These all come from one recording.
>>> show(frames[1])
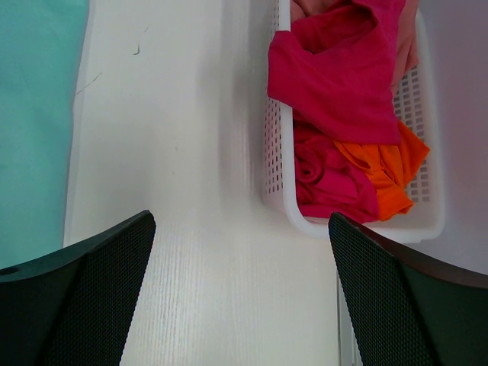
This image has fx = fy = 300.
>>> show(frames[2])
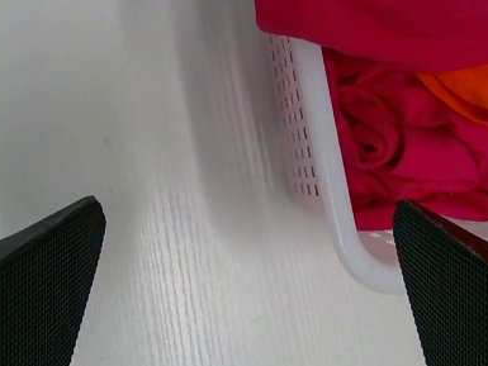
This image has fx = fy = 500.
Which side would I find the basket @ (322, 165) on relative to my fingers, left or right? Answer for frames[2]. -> right
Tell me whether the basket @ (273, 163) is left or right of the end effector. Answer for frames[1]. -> right
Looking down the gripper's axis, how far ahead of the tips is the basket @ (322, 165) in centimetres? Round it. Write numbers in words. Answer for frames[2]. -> six centimetres
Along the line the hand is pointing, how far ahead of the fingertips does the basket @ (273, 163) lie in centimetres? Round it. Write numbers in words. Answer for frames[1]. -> fourteen centimetres
